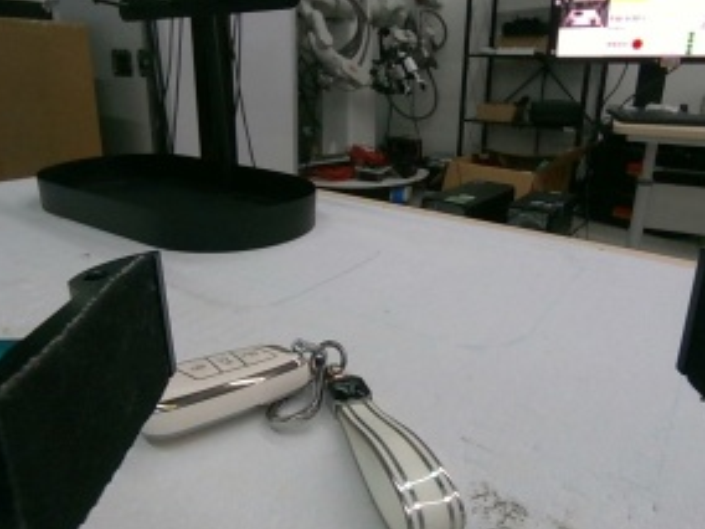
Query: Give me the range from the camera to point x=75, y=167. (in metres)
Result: Estimated at 0.580 metres.
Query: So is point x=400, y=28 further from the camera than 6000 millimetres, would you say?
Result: Nope
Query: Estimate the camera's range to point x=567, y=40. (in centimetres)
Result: That's 158.3 centimetres.
